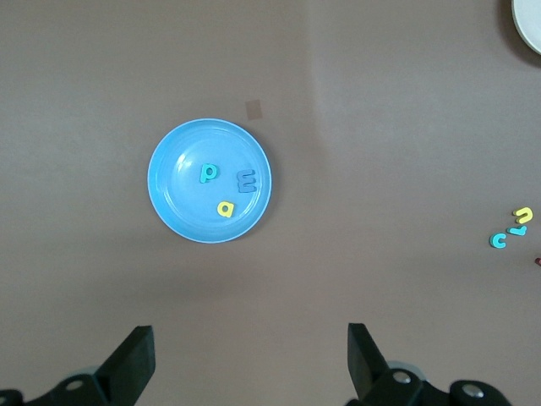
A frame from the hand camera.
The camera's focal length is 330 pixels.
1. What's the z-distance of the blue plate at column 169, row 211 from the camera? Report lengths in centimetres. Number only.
53.8
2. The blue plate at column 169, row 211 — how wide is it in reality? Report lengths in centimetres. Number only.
20.0
